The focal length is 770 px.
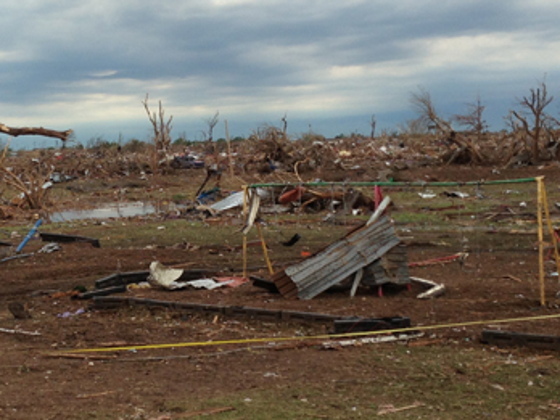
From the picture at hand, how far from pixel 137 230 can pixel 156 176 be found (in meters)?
16.3

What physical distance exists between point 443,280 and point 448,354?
14.1 ft

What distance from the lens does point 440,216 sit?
65.7ft

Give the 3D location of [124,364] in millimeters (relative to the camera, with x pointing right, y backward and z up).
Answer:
(-1535, -7478, -1520)

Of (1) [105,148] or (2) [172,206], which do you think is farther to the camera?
(1) [105,148]

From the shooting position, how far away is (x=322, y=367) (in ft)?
24.0

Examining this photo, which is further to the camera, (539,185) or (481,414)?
(539,185)

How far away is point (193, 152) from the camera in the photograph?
4517cm

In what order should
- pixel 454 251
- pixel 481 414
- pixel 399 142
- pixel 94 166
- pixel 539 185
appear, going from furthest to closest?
pixel 399 142 > pixel 94 166 > pixel 454 251 > pixel 539 185 > pixel 481 414

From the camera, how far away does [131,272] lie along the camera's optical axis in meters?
11.6

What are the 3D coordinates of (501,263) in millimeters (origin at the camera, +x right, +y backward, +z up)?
(3593, -13496, -866)

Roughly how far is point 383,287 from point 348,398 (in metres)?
4.67

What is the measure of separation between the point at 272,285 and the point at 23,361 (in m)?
4.40

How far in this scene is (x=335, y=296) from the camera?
10.8 meters

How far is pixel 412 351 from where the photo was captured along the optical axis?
7.90 metres

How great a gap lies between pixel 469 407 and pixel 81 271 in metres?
8.34

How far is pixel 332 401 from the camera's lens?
20.5 feet

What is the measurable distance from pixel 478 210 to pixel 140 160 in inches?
859

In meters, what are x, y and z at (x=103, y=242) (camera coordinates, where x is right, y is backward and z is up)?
(-3.88, -16.56, -0.71)

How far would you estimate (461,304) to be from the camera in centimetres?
1005

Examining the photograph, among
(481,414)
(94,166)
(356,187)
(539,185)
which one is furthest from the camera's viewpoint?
(94,166)

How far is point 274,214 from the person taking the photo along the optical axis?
71.9 ft

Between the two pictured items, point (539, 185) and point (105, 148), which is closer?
point (539, 185)
